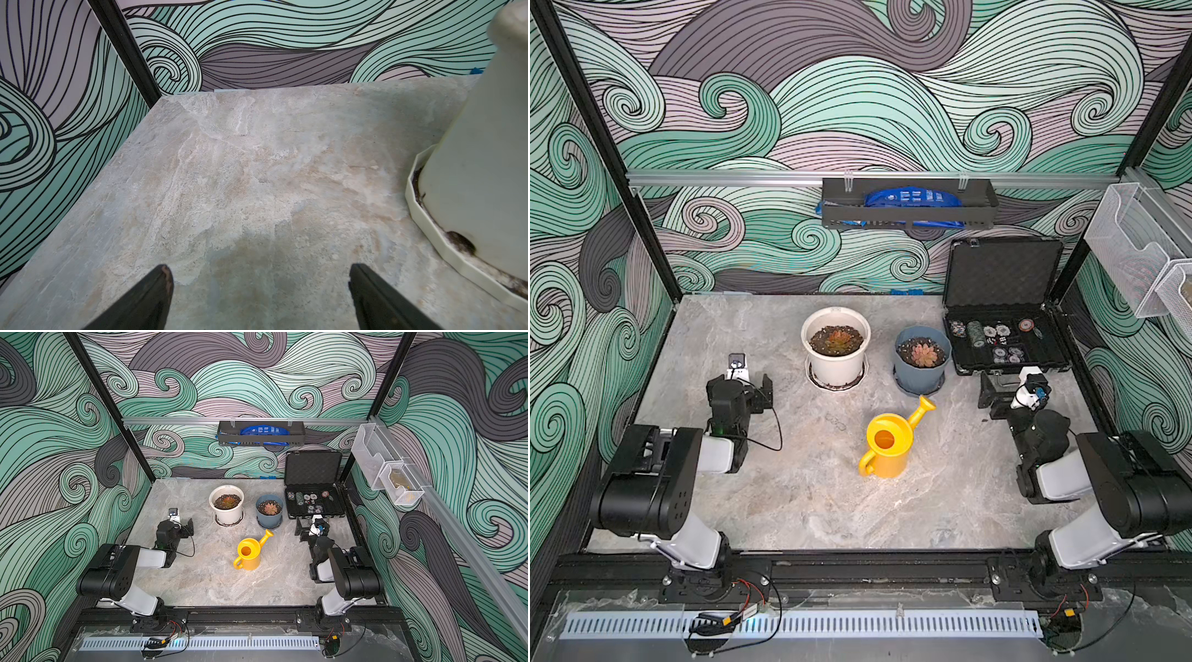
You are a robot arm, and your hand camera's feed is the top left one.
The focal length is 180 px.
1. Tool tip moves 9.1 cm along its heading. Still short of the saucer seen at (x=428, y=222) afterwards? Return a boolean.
false
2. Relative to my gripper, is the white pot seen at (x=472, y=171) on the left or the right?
right
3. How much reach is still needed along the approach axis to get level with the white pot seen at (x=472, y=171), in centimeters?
5.5 cm
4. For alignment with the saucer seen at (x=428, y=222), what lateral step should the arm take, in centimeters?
14.9 cm to the right
